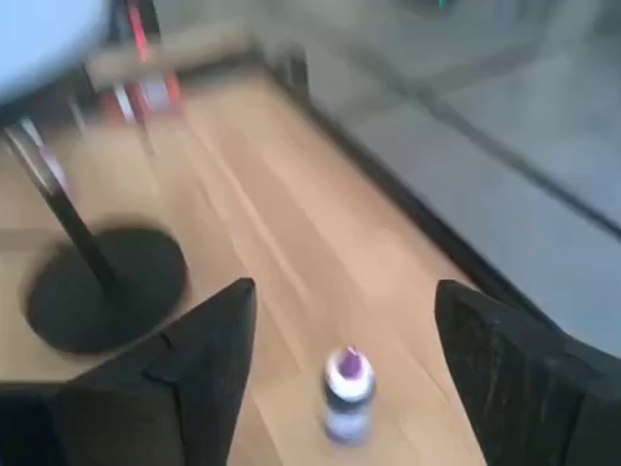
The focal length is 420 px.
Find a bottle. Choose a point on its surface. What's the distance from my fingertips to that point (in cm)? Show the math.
Where the fingertips would meet: at (344, 304), depth: about 10.9 cm
Bottle: at (348, 370), depth: about 25.7 cm
Ahead = object depth - fingertip depth = 25.7 - 10.9 = 14.8 cm
Right of the fingertips: about 1.7 cm
Down from the fingertips: about 6.6 cm
Straight-line distance = sqrt(ahead^2 + right^2 + down^2) = sqrt(14.8^2 + 1.7^2 + 6.6^2) = 16.3 cm
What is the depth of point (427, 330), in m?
0.38
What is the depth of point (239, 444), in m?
0.32
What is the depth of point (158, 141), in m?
0.59
